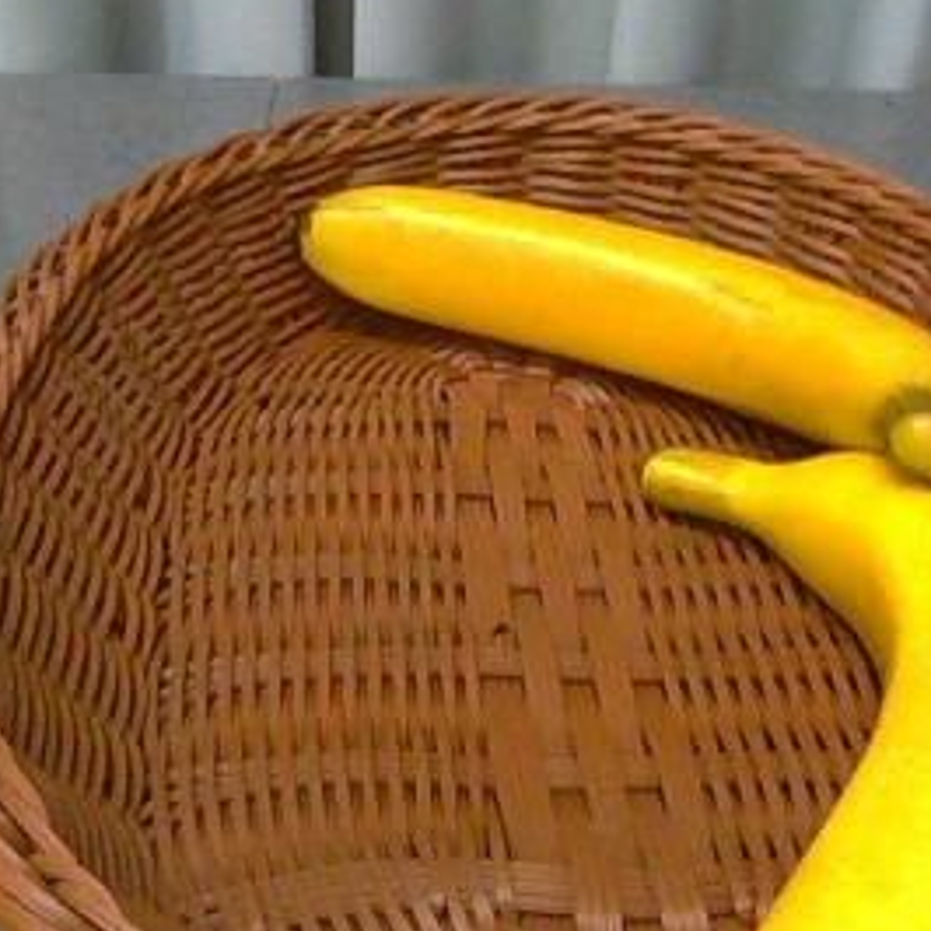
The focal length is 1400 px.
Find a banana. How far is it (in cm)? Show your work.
Pixel: (771, 341)
Endpoints: (625, 369), (666, 236)
Apparent size = sqrt((666 - 625)**2 + (369 - 236)**2) = 139 px
Physical size ~ 3.8 cm
Distance = focal length * physical size / apparent size = 1400 * 3.8 / 139 = 38.3 cm
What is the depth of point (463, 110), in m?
0.426
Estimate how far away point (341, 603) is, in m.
0.323
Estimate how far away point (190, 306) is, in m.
0.390
